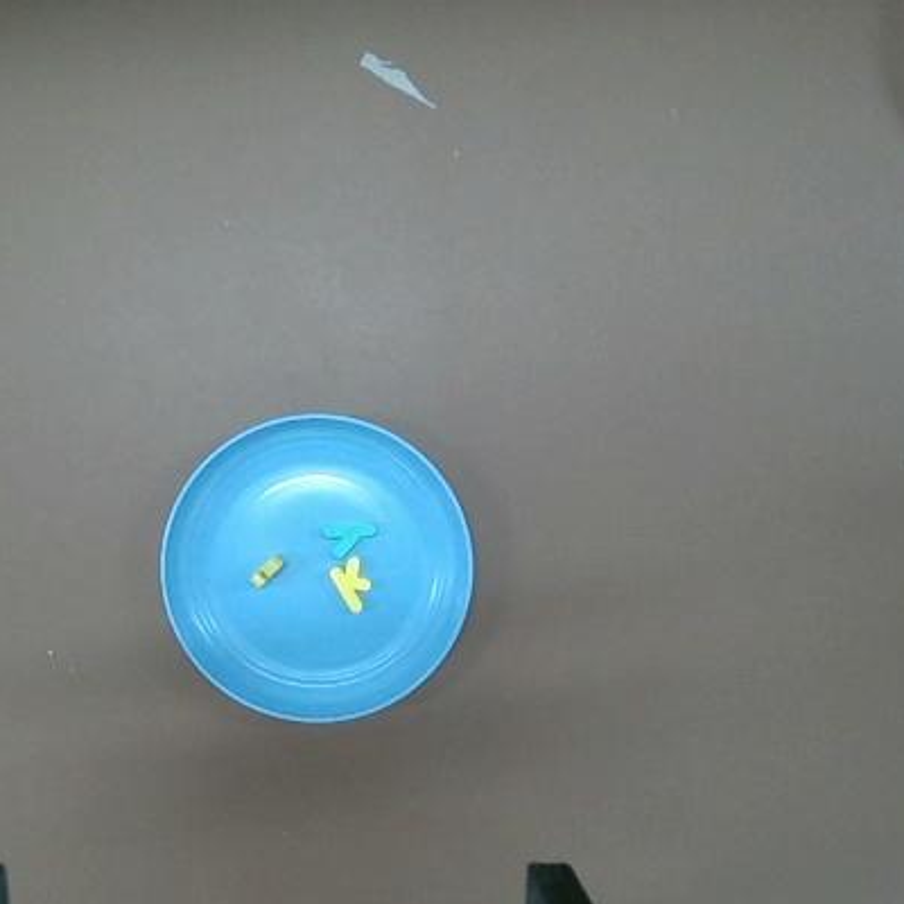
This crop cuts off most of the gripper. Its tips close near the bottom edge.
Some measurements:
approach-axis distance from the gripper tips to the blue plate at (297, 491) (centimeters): 40.9
